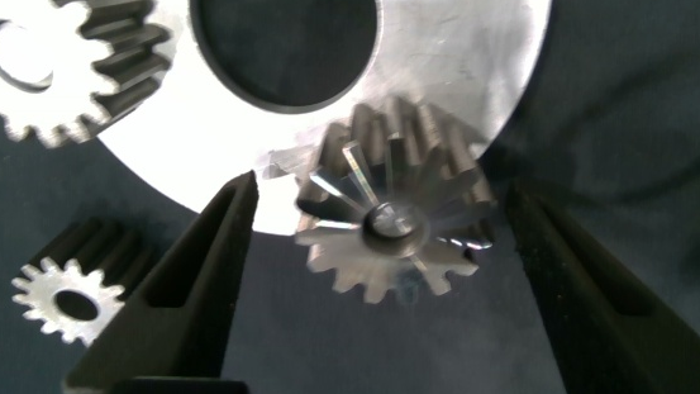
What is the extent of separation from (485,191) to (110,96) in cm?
9.3

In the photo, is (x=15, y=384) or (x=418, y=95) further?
(x=15, y=384)

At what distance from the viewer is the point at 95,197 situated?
0.149 metres

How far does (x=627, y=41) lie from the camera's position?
0.116 meters

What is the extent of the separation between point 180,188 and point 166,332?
0.070 meters

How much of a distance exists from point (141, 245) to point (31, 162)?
0.046m

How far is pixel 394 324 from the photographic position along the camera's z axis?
0.575 ft

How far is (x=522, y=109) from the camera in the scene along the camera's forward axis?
0.416ft

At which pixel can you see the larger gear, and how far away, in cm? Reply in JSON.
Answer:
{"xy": [389, 217], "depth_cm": 10.5}

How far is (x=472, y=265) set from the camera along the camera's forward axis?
0.108m

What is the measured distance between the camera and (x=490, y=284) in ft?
0.533

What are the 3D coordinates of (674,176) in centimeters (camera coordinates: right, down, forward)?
(10.9, -0.7, 13.7)

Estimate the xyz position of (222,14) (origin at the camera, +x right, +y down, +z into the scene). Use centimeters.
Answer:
(-3.6, -5.1, 11.4)

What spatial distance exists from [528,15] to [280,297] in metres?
0.132

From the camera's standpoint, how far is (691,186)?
0.138 meters

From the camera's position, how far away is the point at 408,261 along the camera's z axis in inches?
4.24

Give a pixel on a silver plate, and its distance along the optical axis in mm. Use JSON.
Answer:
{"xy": [462, 50], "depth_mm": 109}

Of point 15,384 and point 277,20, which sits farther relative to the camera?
point 15,384

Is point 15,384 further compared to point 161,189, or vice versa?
point 15,384
